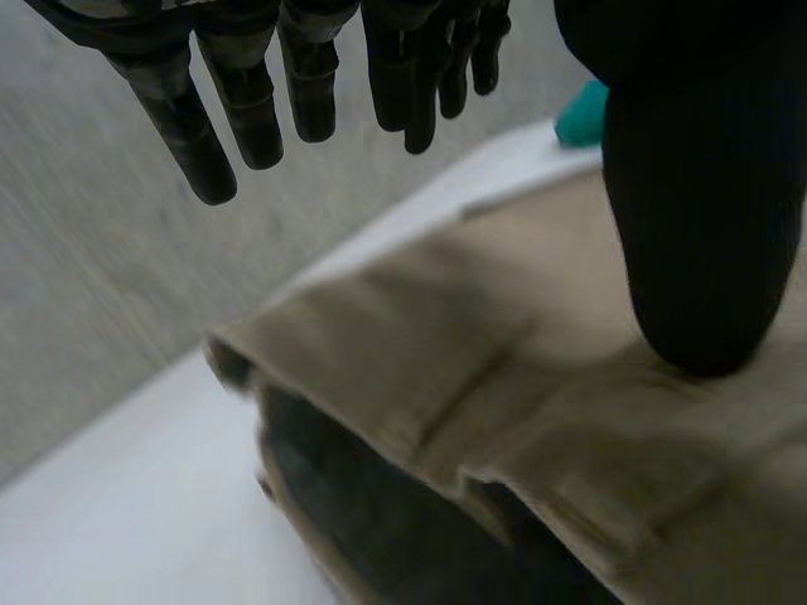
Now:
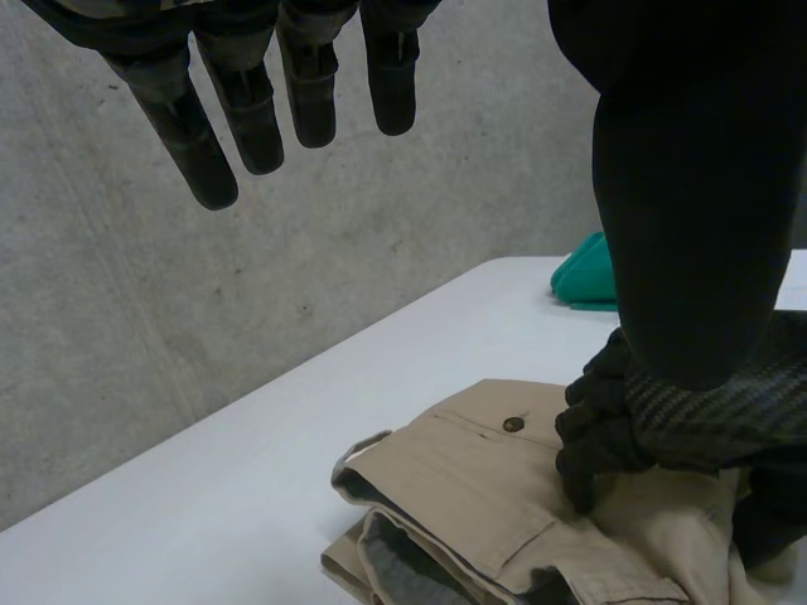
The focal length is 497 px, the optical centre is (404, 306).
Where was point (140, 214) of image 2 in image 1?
[42, 134]
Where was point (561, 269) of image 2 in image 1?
[563, 109]
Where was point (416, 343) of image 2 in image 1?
[403, 235]
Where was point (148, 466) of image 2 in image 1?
[114, 420]
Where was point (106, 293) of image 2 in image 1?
[23, 232]
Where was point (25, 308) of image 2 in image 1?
out of view
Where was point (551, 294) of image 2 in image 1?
[554, 145]
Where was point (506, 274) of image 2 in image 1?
[504, 148]
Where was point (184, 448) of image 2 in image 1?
[153, 394]
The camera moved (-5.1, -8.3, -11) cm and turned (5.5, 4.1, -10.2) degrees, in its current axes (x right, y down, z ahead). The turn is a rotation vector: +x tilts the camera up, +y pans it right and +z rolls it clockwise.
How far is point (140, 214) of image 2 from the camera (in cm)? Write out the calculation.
Match in image 1: (42, 134)
Lens distortion: small
Without the rotation = (42, 134) rotated by (-5.5, -4.1, 10.2) degrees = (32, 113)
Parallax in x = 32 − 140 = -108 px
Pixels from centre = 32 − 404 = -372 px
Depth = (focal length × move right − pixels from centre × move ahead) / parallax = (497 × (-5.1) − (-372) × (-11)) / (-108) = (-2534.7 − 4092) / (-108) = -6626.7 / (-108) = 61.4 cm
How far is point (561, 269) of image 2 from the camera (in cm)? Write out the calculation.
Match in image 1: (563, 109)
Lens distortion: small
Without the rotation = (563, 109) rotated by (-5.5, -4.1, 10.2) degrees = (547, 192)
Parallax in y = 192 − 269 = -77 px
Pixels from centre = 192 − 306 = -114 px
Depth = (focal length × move down − pixels from centre × move ahead) / parallax = (497 × (-8.3) − (-114) × (-11)) / (-77) = (-4125.1 − 1254) / (-77) = -5379.1 / (-77) = 69.9 cm
